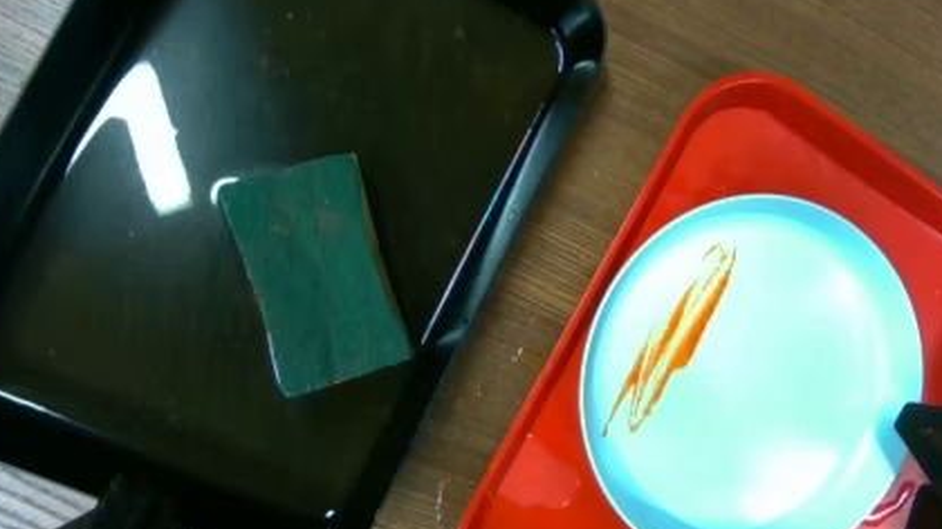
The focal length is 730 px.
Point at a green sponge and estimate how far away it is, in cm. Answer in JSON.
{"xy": [294, 209], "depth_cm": 29.1}
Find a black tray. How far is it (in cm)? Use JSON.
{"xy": [308, 21], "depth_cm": 32.0}
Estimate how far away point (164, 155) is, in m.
0.31
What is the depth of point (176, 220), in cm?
30.9
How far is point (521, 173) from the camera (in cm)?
34.2
